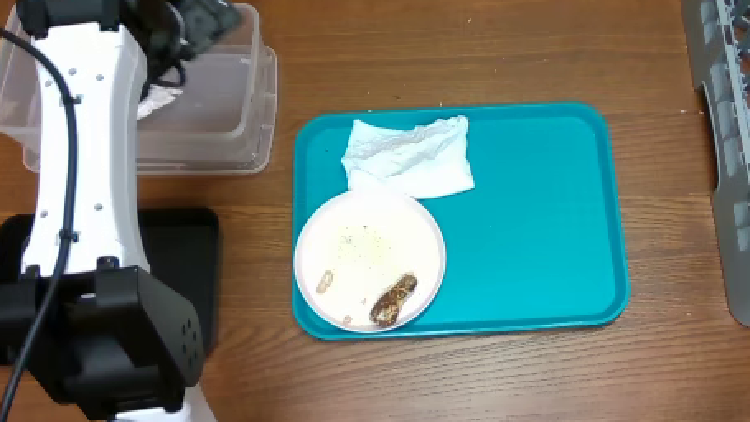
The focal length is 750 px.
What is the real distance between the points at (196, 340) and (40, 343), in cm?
10.7
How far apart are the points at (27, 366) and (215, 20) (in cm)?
36.8
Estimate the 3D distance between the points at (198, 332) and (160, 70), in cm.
28.9
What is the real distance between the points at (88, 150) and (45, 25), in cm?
10.4
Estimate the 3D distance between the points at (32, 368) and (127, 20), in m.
0.24
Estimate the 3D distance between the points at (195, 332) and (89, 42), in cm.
21.3
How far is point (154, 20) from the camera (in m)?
0.57
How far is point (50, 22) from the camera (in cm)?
51.5
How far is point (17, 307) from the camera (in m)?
0.45
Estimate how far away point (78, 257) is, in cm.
45.8
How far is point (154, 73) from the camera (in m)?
0.71
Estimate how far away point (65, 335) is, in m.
0.50
